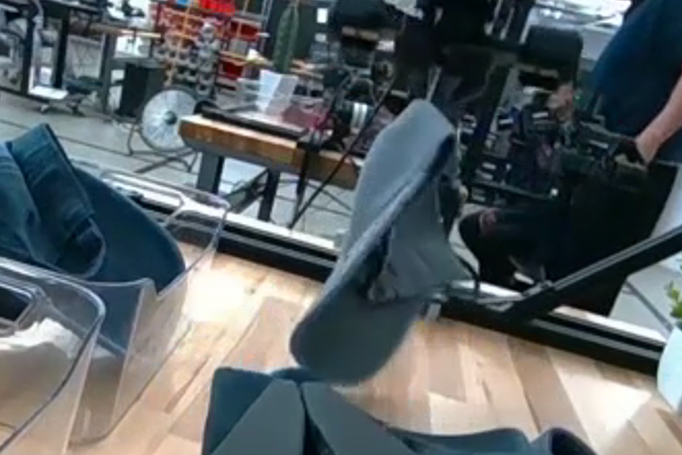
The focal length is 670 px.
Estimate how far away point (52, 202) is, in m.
0.518
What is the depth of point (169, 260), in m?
0.548
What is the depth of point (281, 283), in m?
0.711
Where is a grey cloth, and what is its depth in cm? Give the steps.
Pixel: (396, 266)
Edges: (346, 382), (453, 127)
Size in pixels = √((453 − 346)² + (382 − 127)²) = 277 px
Physical size ≈ 18.0 cm
Distance = focal length × physical size / size in pixels = 670 × 18.0 / 277 = 43.5 cm
